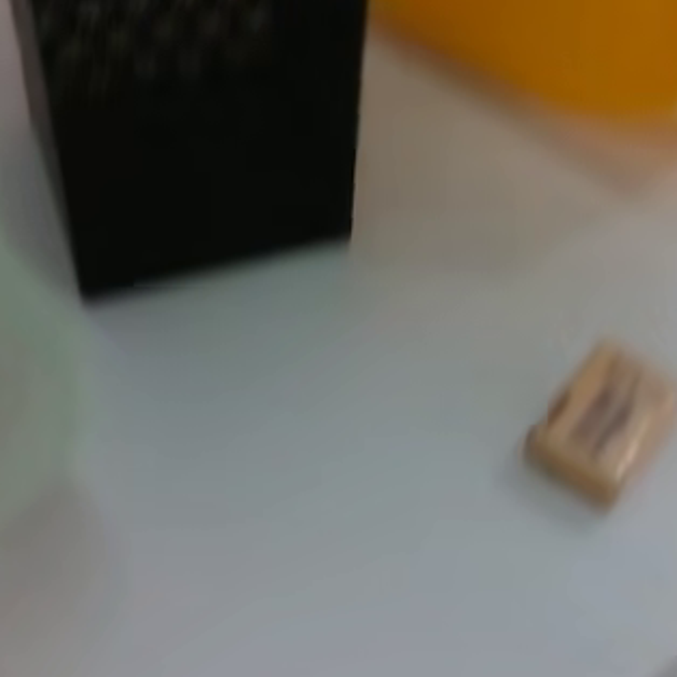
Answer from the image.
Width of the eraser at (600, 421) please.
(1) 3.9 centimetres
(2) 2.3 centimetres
2
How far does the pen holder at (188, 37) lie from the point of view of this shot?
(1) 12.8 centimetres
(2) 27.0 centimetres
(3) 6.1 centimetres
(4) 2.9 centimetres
2
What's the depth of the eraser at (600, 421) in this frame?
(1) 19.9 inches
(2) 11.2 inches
2
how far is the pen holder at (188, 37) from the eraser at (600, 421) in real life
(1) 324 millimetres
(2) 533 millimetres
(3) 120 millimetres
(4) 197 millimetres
3
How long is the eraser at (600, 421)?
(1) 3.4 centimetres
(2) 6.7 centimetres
1
